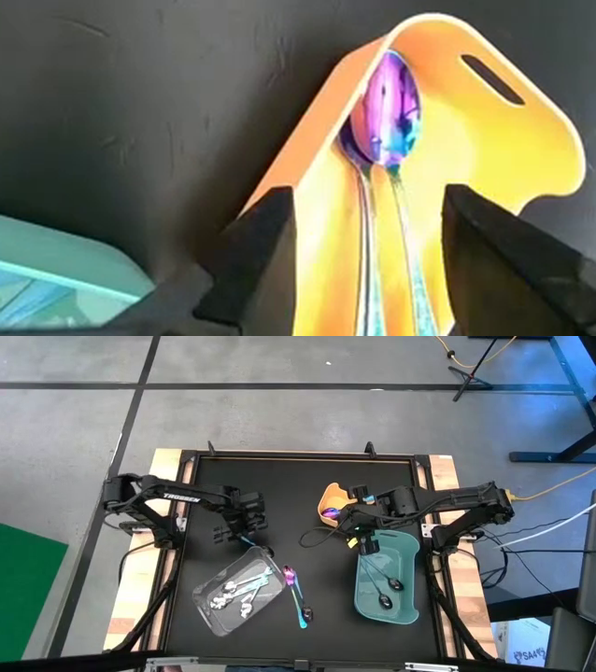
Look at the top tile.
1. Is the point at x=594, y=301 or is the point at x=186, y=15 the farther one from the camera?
the point at x=186, y=15
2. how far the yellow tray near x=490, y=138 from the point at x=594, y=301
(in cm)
around 30.8cm
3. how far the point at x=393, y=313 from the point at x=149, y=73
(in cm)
around 20.2cm
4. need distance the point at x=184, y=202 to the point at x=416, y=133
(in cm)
around 14.1cm
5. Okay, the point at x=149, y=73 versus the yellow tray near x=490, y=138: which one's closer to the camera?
the point at x=149, y=73
